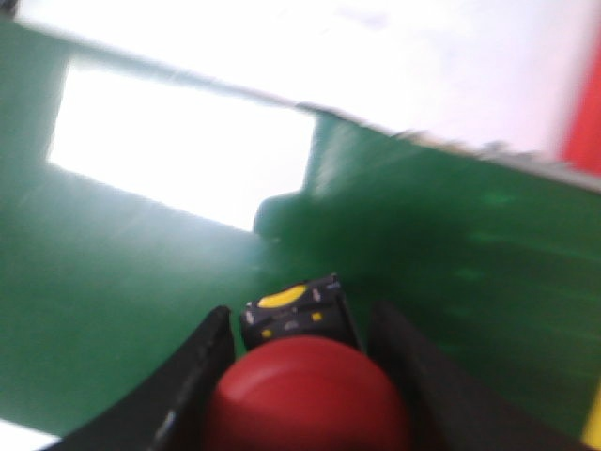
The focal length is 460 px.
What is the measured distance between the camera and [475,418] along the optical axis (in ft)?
0.218

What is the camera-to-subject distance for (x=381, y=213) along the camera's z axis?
181 millimetres

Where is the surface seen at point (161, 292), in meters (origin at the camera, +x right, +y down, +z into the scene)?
(-0.053, 0.031, 0.182)

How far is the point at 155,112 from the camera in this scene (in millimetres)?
181

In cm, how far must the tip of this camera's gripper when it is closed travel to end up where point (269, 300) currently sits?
1.4

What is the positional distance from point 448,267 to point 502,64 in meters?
0.132

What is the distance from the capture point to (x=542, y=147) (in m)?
0.247

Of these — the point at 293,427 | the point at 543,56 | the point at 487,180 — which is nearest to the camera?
the point at 293,427

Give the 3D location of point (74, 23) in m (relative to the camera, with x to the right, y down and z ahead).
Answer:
(-0.120, -0.103, 0.252)

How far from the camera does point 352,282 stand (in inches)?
7.14

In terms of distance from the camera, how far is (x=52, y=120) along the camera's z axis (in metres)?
0.182

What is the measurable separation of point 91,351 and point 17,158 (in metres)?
0.081

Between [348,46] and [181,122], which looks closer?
[181,122]

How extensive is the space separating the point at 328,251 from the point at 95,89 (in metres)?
0.110

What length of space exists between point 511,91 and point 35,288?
24.5 cm

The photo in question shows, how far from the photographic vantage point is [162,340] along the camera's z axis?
18.2 cm

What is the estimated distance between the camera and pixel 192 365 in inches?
3.34

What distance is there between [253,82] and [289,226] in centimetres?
10.7

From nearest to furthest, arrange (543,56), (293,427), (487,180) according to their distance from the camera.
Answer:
(293,427)
(487,180)
(543,56)

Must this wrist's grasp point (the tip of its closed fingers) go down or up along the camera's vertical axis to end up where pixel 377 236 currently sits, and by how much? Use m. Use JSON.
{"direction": "up", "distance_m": 0.023}

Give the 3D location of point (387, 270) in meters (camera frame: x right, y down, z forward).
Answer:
(0.035, 0.022, 0.181)

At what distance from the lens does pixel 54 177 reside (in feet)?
0.597

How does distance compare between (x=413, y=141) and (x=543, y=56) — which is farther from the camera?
(x=543, y=56)

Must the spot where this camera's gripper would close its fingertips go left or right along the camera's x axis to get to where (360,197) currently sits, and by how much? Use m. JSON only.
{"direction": "right", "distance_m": 0.022}

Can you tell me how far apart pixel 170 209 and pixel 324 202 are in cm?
6.0

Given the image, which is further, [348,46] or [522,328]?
[348,46]

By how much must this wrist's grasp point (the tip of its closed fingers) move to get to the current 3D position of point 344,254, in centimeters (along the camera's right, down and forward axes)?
(1.5, -1.6, 6.5)
